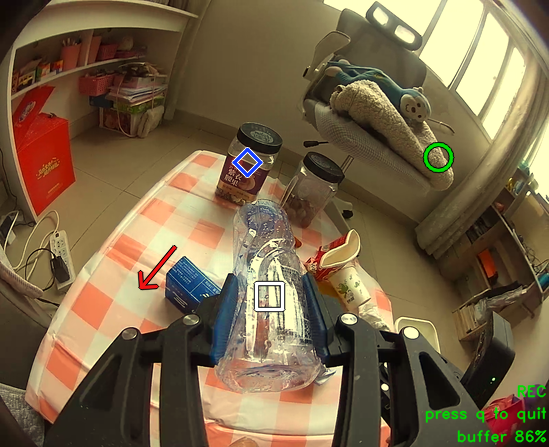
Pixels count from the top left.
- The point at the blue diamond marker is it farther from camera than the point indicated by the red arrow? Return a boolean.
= true
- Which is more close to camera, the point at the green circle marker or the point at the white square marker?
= point at the white square marker
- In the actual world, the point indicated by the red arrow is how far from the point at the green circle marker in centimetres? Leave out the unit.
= 83.5
